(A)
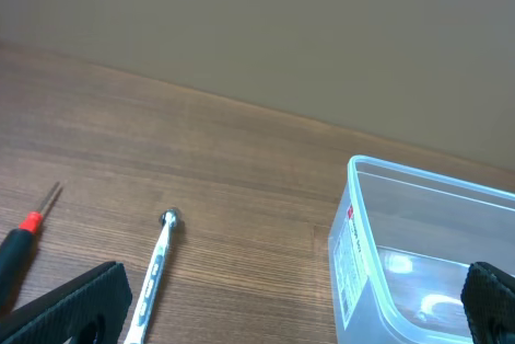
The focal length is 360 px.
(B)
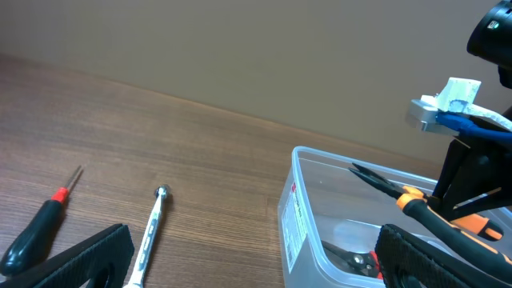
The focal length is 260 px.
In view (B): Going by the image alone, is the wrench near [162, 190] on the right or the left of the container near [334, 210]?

Left.

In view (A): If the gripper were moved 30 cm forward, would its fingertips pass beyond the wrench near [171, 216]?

Yep.

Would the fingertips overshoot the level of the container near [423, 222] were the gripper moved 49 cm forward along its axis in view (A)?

Yep.

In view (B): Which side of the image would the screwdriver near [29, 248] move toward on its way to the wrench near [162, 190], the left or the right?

Right.

